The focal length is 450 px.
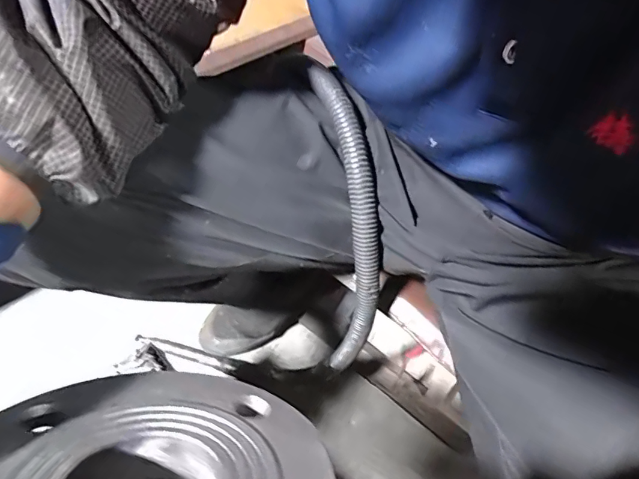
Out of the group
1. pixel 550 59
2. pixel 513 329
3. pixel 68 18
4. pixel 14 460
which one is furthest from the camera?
pixel 513 329

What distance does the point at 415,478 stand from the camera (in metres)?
0.56

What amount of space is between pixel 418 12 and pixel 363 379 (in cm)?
52.1

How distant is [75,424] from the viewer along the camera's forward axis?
237 mm

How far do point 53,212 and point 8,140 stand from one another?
54 millimetres

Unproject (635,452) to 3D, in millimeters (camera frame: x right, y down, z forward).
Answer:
(164, 111, 215)

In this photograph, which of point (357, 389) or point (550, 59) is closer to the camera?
point (550, 59)

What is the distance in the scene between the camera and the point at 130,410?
0.25m

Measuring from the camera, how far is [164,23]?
280 millimetres

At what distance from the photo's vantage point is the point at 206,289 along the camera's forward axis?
0.45m

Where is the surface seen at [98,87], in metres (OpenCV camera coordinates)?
(-0.116, -0.081, 0.260)

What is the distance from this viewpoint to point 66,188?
0.27 meters

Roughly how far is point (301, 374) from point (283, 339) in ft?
0.29

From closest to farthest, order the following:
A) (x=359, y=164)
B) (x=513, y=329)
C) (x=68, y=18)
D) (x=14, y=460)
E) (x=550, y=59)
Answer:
(x=550, y=59), (x=14, y=460), (x=68, y=18), (x=513, y=329), (x=359, y=164)

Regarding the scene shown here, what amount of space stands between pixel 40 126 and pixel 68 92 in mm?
33

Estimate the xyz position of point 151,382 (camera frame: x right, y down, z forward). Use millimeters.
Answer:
(-96, 84, 274)

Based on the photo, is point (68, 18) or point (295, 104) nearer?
point (68, 18)

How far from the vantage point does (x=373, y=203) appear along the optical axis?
36.1 centimetres

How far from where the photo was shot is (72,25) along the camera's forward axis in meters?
0.25

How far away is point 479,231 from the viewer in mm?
321

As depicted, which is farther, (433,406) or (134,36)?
(433,406)

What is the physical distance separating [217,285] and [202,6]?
0.836ft

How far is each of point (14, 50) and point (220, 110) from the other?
14.4cm
